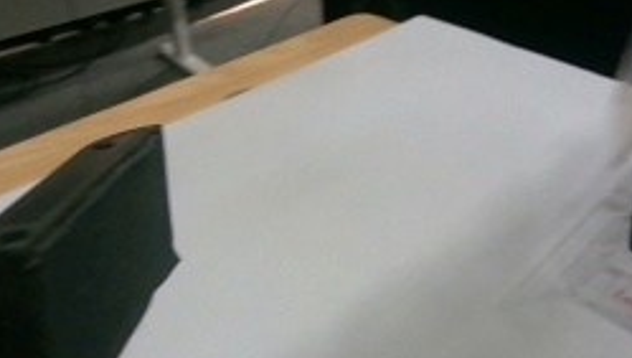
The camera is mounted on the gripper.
point (x=544, y=186) range from camera = 0.389 m
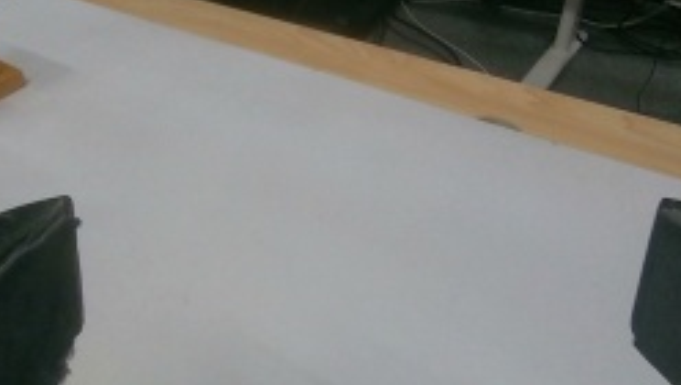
point (x=251, y=295) range from camera = 0.327 m
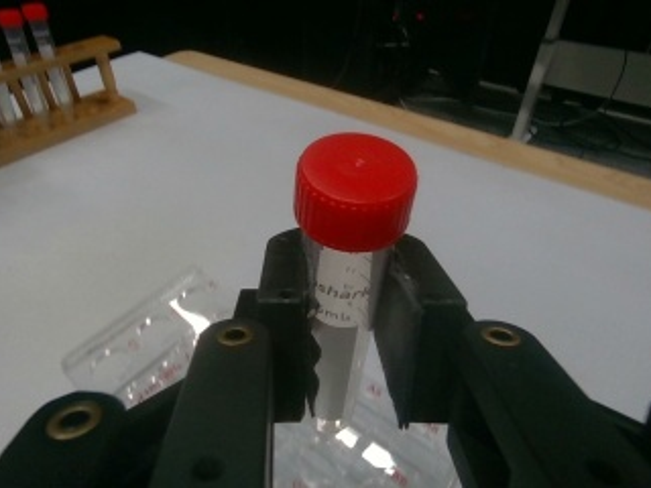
point (x=94, y=155) range from camera = 0.454 m
